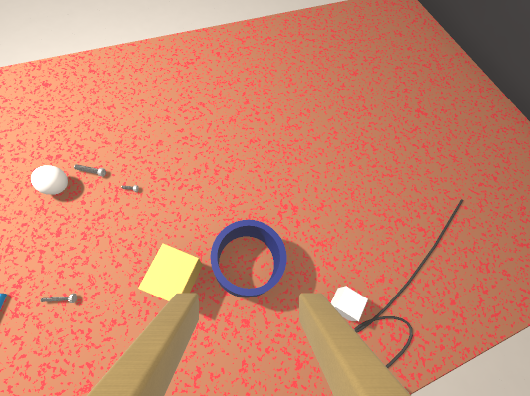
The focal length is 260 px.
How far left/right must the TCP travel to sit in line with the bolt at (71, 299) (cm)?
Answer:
21.4 centimetres left
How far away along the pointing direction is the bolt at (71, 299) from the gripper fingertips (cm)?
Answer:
16.2 centimetres
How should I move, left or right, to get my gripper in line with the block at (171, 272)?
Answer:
left
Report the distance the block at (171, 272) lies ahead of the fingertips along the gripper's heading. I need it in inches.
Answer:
5.8 inches
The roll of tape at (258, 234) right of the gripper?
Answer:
yep
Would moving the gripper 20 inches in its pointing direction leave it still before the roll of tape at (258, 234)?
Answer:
nope
